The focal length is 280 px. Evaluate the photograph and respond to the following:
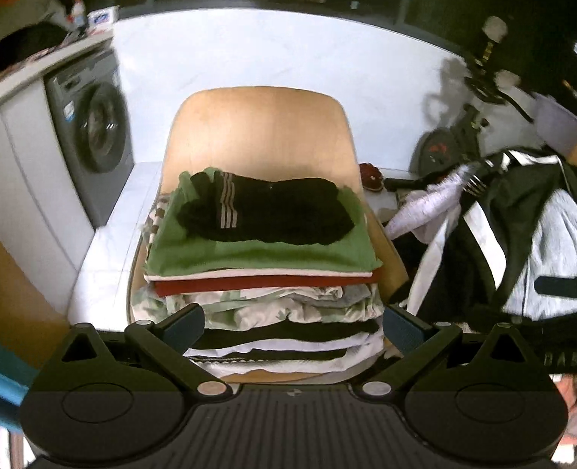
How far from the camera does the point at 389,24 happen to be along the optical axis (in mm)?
1210

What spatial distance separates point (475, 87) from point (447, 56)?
545mm

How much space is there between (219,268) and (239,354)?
0.167 meters

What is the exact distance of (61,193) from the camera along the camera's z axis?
88.3cm

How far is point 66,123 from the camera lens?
79.3 cm

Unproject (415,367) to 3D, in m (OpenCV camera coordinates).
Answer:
(0.035, 0.036, 0.066)

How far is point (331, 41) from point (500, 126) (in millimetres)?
1101

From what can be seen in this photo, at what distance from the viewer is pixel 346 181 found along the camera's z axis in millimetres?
625

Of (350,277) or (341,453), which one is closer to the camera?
(341,453)

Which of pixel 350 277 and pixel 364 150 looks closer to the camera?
pixel 350 277

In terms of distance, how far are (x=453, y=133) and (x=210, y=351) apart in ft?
5.104

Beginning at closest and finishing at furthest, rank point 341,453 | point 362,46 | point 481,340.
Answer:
1. point 341,453
2. point 481,340
3. point 362,46

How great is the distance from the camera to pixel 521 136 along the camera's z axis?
47.55 inches

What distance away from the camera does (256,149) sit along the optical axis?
22.63 inches

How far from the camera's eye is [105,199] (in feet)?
4.018

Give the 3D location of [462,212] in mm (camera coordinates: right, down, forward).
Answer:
(337, -43, 471)

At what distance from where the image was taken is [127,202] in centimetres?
135.0

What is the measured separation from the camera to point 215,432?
0.147ft

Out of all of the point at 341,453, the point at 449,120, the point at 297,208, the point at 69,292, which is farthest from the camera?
the point at 449,120

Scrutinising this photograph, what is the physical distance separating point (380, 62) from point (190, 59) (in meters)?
1.049

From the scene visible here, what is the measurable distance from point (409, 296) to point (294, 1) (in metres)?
1.507

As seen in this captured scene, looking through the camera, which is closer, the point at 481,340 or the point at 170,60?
the point at 481,340

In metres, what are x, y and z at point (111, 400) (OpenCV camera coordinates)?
(-0.042, 0.039, 0.048)
